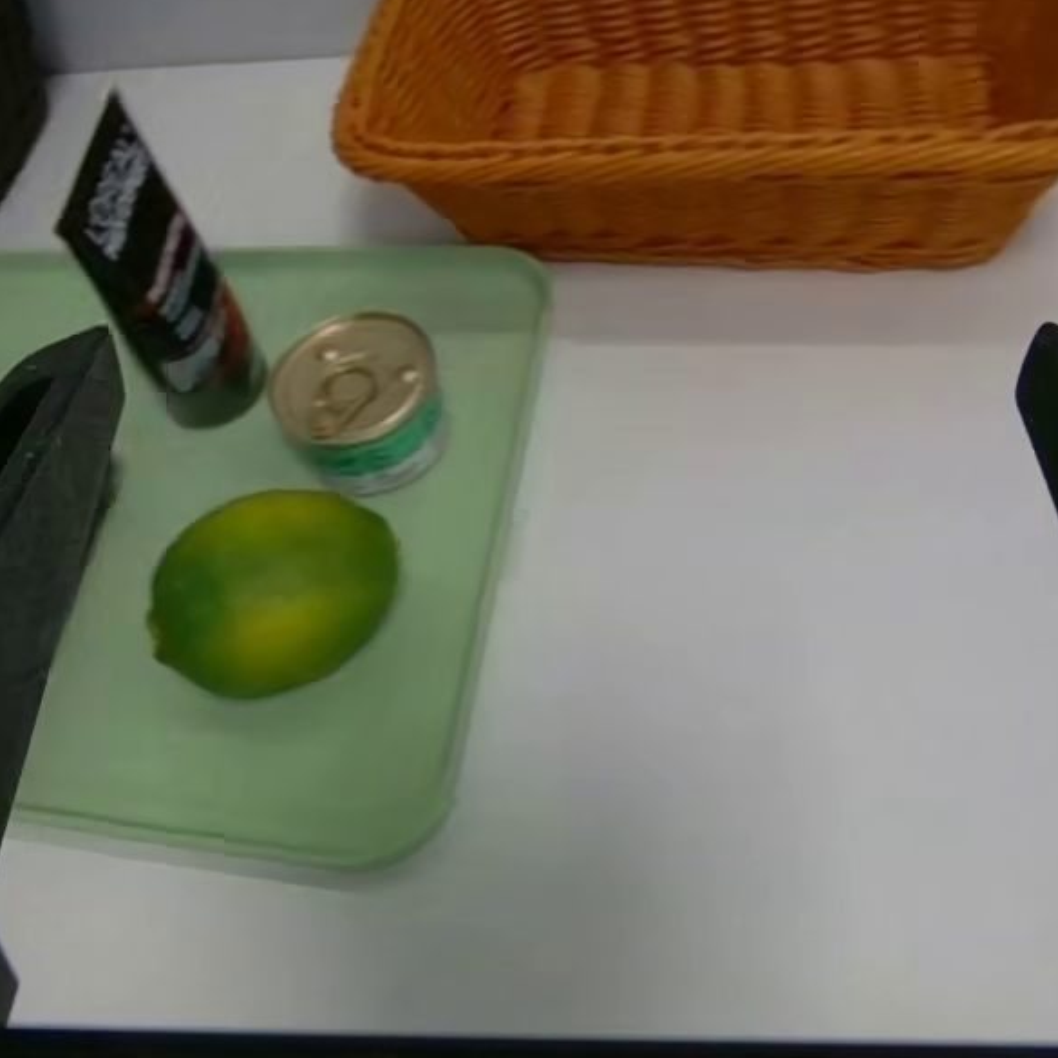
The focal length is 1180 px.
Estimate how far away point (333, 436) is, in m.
0.424
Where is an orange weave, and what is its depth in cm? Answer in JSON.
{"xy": [756, 69], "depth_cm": 55.4}
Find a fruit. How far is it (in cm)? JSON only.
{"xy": [275, 581], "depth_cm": 36.6}
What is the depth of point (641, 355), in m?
0.467
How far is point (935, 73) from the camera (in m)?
0.524
